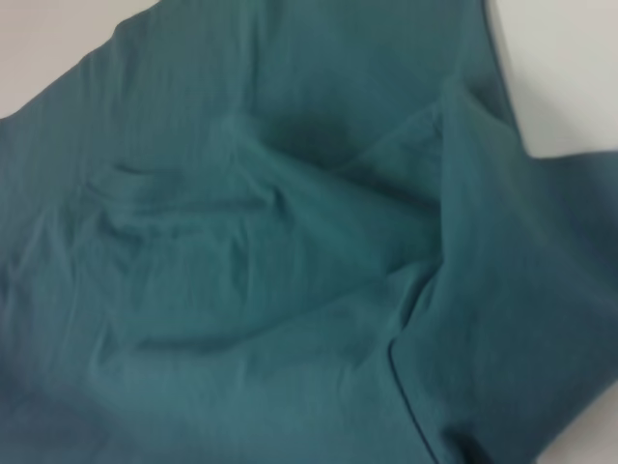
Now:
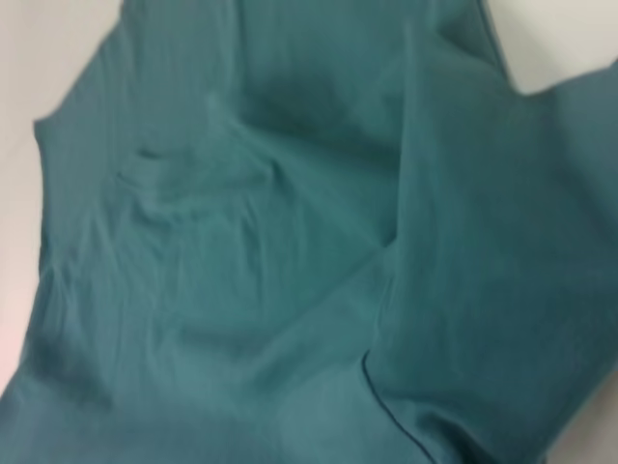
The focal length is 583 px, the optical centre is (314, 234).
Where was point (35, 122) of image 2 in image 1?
out of view
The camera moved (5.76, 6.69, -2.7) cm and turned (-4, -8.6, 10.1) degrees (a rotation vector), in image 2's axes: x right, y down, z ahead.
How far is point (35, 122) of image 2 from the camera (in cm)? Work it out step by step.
In image 1: out of view, so can't triangulate
Depth ≈ 70.1 cm
